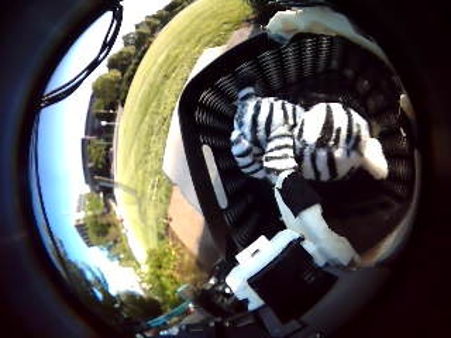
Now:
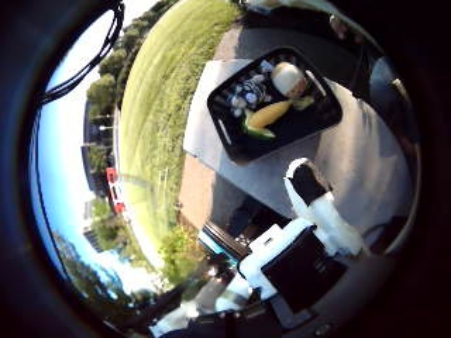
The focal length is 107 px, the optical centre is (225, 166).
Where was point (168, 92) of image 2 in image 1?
[166, 93]
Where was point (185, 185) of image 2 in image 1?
[174, 199]
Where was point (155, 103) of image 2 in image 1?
[153, 104]
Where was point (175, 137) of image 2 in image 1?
hidden
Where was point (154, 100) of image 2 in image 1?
[152, 101]
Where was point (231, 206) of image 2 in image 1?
hidden
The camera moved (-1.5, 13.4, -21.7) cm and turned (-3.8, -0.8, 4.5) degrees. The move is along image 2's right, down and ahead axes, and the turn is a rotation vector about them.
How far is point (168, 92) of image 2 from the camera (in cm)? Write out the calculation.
In image 1: (166, 93)
Lens distortion: too large to triangulate
Estimated depth ≈ 161.9 cm
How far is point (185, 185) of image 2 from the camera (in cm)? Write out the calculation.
In image 1: (174, 199)
Lens distortion: too large to triangulate
Estimated depth ≈ 172.6 cm
